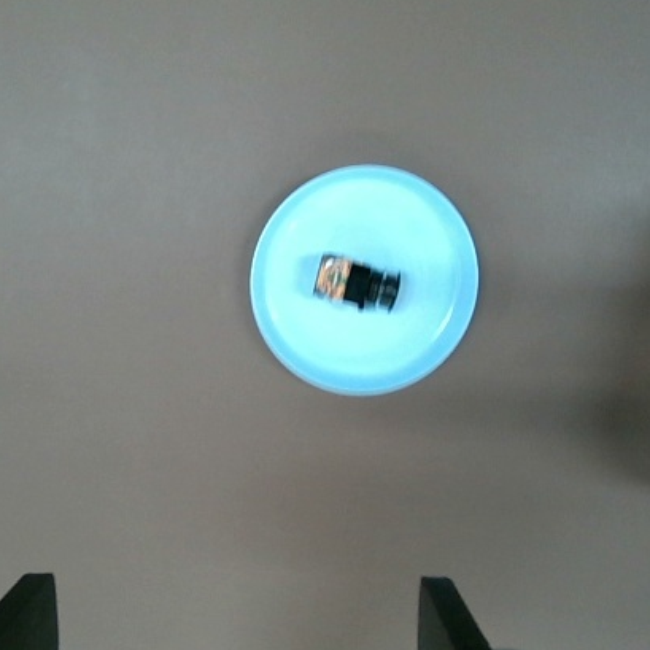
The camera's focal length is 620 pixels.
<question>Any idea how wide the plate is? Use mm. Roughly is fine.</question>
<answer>About 187 millimeters</answer>
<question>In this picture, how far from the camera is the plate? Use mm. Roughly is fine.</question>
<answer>About 523 millimeters</answer>
